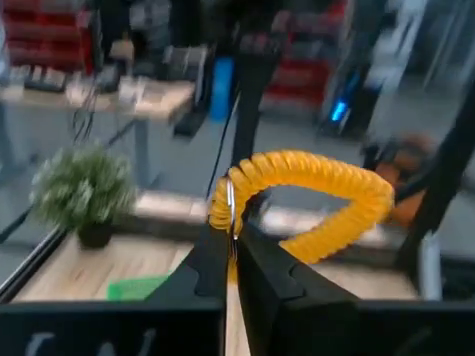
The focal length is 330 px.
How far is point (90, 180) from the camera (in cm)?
58.7
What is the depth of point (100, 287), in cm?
59.7
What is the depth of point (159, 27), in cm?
25.1
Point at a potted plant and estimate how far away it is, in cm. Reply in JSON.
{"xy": [83, 193], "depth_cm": 56.8}
